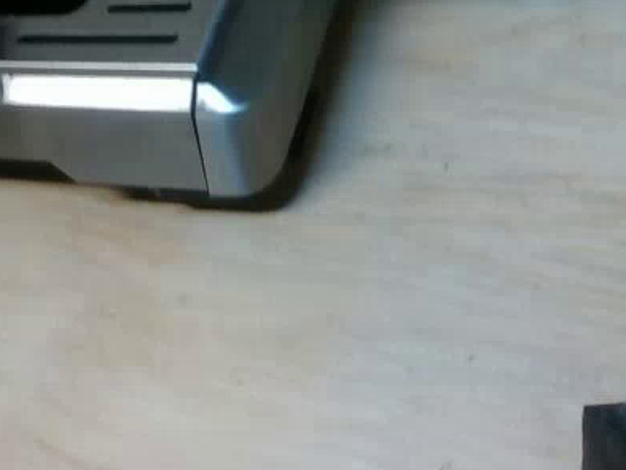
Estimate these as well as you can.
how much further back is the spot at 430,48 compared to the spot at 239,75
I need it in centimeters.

about 6.1 cm

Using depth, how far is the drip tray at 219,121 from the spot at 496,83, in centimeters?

about 11.4 cm

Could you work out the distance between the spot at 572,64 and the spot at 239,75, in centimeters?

about 13.0 cm

